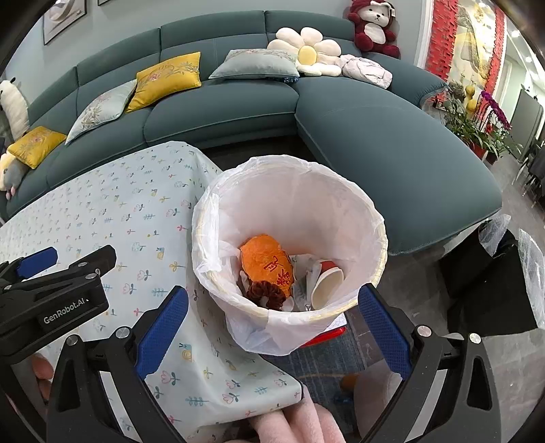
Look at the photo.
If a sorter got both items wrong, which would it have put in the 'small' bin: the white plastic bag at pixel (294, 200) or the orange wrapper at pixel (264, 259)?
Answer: the white plastic bag
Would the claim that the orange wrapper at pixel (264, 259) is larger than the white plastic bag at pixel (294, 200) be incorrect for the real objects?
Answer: yes
